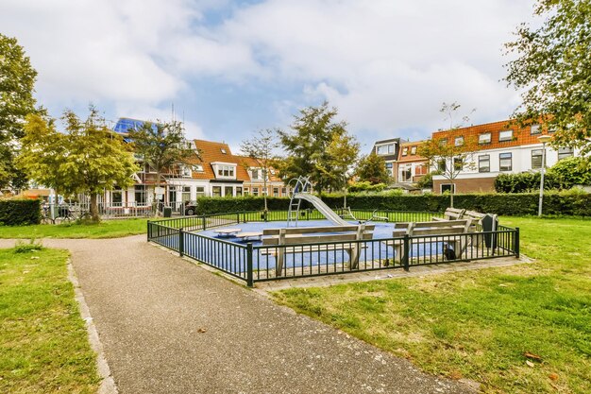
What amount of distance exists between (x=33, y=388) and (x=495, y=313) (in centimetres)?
568

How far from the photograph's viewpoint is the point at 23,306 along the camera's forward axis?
4.92m

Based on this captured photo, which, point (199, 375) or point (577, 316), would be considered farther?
point (577, 316)

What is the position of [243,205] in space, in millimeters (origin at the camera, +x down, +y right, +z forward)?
(773, -4766, 27766)

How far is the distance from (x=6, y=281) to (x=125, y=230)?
9.34 m

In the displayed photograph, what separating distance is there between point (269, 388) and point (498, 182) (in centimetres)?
3390

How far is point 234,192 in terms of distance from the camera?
44.9 m

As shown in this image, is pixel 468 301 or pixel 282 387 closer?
pixel 282 387

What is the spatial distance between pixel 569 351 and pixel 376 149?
5567cm

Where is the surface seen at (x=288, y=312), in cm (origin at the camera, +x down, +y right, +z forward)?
(177, -11, 469)

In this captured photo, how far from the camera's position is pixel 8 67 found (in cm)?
2411

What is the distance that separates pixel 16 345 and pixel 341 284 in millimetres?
4817

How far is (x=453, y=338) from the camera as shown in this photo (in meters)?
3.81

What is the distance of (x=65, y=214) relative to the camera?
22406mm

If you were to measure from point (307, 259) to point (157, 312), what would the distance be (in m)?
4.69

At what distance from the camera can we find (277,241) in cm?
660

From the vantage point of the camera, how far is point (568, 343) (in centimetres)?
369

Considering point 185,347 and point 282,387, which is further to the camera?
point 185,347

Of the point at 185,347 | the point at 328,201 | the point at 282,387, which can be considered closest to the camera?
the point at 282,387

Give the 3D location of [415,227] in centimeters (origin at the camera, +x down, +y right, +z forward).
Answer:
(80, 320, 811)

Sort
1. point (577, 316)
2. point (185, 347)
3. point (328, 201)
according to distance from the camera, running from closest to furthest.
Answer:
point (185, 347), point (577, 316), point (328, 201)

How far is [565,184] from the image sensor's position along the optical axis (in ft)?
82.4

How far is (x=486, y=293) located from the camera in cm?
537
